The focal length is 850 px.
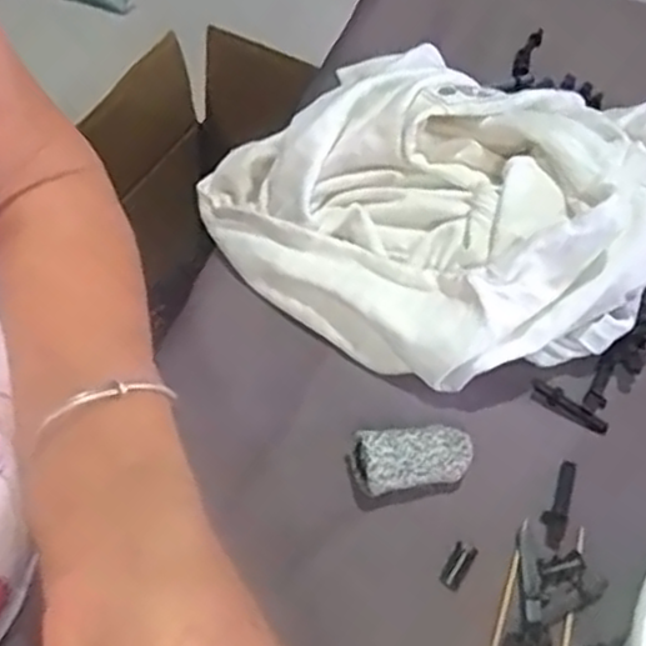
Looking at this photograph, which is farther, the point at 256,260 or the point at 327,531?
the point at 256,260

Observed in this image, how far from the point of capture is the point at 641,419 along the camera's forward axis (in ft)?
1.18

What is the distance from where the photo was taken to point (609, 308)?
0.36 m

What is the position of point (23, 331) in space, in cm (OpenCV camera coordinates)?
(-10.3, 0.3, 30.2)

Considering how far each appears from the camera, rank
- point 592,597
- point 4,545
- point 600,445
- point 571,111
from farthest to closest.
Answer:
point 571,111, point 600,445, point 592,597, point 4,545

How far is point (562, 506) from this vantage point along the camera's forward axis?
33.2cm

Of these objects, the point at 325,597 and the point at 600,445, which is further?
the point at 600,445

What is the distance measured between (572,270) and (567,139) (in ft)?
0.21

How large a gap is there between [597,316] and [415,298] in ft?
0.27

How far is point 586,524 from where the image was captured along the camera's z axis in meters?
0.33

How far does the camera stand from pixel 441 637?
30.4 cm

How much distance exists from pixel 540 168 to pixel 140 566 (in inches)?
9.68

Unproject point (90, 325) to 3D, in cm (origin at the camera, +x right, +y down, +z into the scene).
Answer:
(-8.2, 0.1, 30.9)

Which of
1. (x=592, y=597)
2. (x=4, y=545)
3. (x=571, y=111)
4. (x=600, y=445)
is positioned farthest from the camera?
(x=571, y=111)

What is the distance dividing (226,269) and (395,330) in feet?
0.31

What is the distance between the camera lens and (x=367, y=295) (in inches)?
14.48

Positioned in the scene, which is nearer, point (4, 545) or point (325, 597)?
point (4, 545)

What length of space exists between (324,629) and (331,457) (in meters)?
0.07

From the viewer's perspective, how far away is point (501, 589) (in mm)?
314

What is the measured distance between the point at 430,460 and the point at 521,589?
0.06 m

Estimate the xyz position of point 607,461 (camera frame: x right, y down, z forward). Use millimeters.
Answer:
(119, 58, 346)

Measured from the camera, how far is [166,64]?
87.0 centimetres

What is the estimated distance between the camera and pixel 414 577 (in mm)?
320
